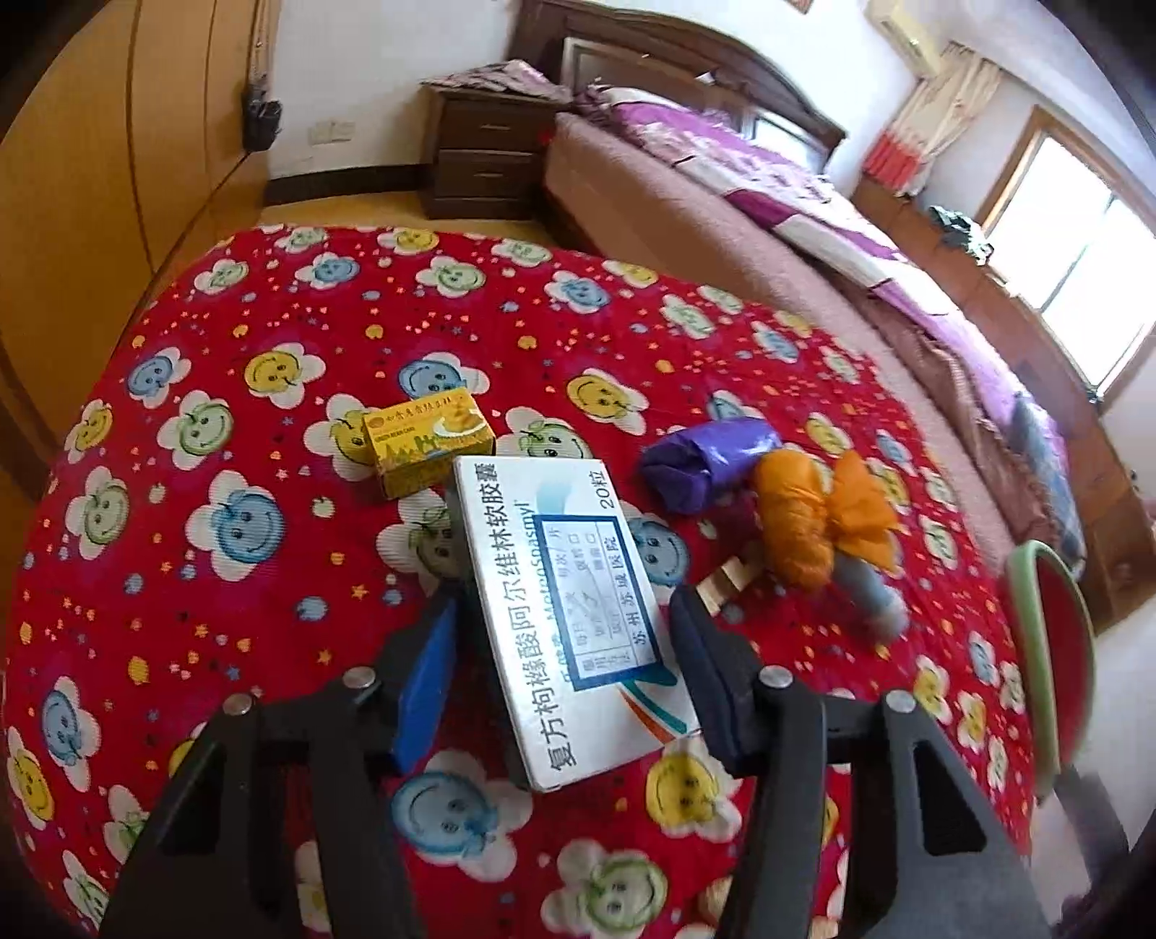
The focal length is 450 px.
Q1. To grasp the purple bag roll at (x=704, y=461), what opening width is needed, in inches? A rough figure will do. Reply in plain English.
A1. Side to side, the width of the purple bag roll at (x=704, y=461) is about 1 inch.

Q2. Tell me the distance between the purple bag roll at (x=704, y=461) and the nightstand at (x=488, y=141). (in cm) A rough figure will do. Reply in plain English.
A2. A straight line from the purple bag roll at (x=704, y=461) to the nightstand at (x=488, y=141) would be 158 centimeters long.

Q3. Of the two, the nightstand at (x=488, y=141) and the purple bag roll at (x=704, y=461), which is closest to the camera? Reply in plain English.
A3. For the nightstand at (x=488, y=141) versus the purple bag roll at (x=704, y=461), closer to the camera is the purple bag roll.

